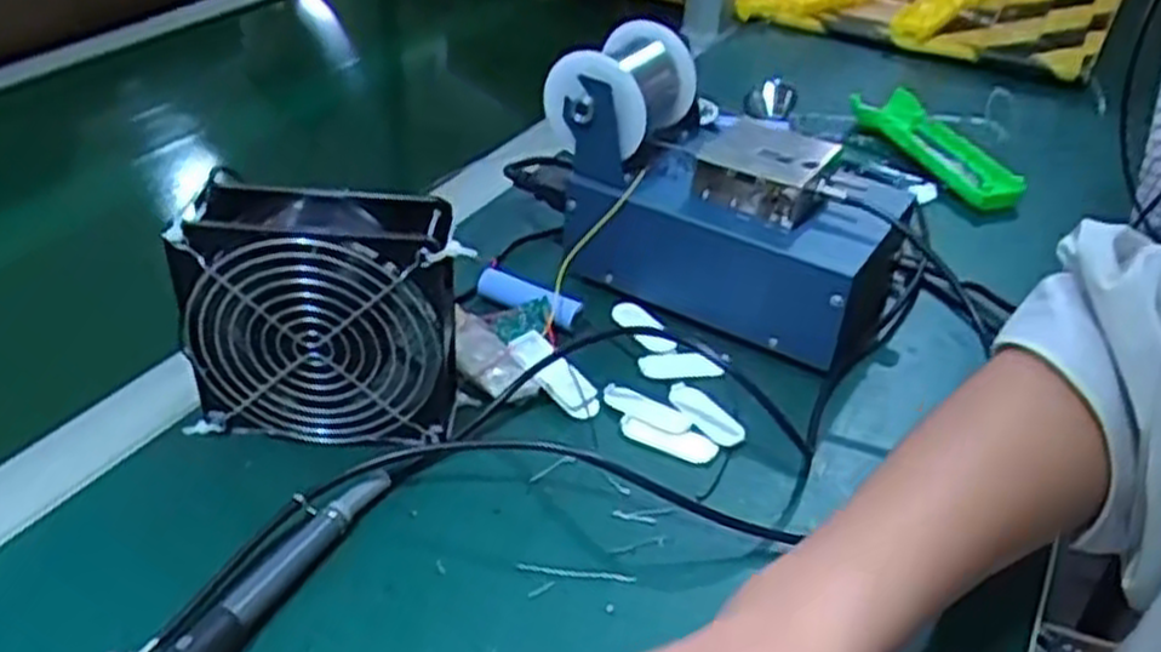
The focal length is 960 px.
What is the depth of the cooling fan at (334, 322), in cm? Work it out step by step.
Endpoints: (166, 253), (471, 253)
True size ≈ 14.7 cm
Size in the image = 471 - 166 = 305 px
Distance = focal length × true size / size in the image = 960 × 14.7 / 305 = 46.3 cm
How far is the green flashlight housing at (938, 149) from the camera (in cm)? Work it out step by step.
Endpoints: (856, 94), (1010, 208)
True size ≈ 14.9 cm
Size in the image = √((1010 - 856)² + (208 - 94)²) = 192 px
Distance = focal length × true size / size in the image = 960 × 14.9 / 192 = 74.5 cm
